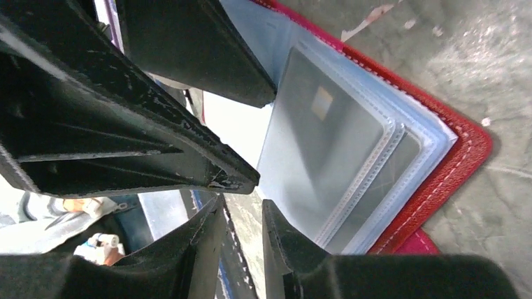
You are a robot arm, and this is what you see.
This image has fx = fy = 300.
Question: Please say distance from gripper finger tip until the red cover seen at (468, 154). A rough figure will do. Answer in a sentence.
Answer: Distance from the claw tips to the red cover seen at (468, 154) is estimated at 4 inches.

